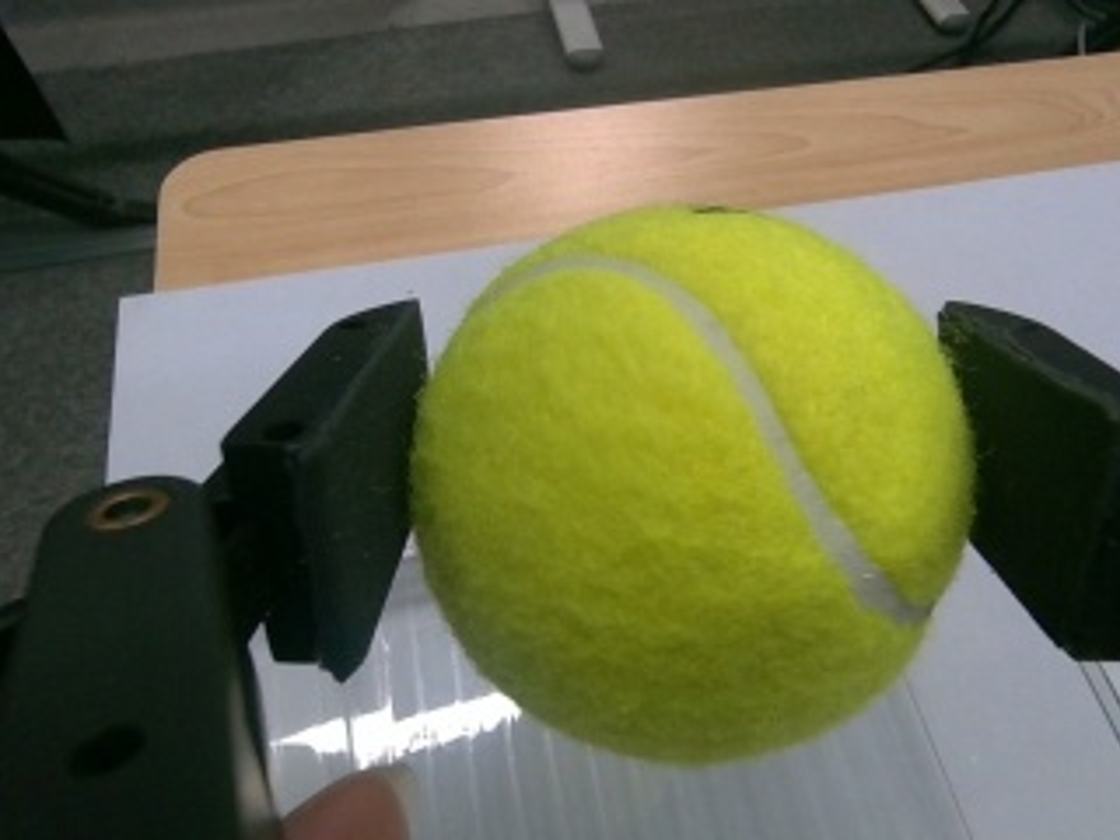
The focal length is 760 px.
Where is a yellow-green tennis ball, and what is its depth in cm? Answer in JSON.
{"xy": [694, 463], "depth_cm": 7.7}
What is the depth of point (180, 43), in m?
1.338
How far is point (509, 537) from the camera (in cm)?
8.4
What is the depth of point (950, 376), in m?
0.096
